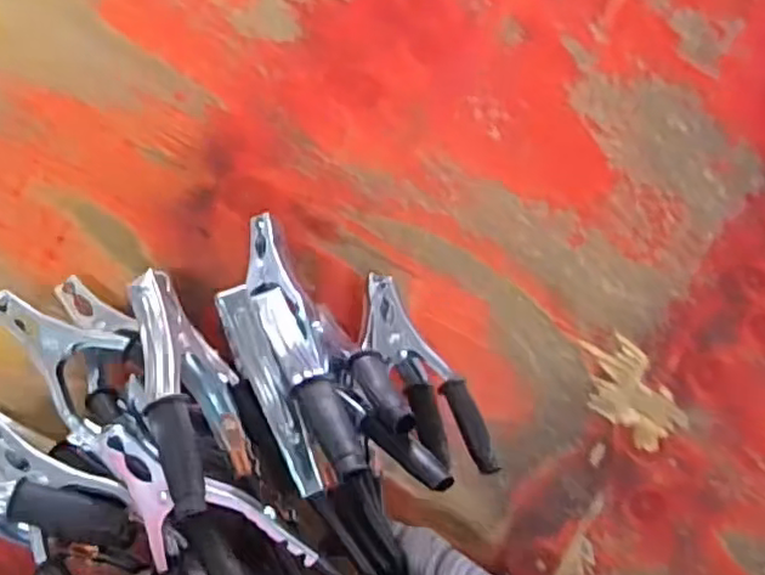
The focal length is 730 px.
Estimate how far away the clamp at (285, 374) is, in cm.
45.1
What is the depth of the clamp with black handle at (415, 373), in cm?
47.4
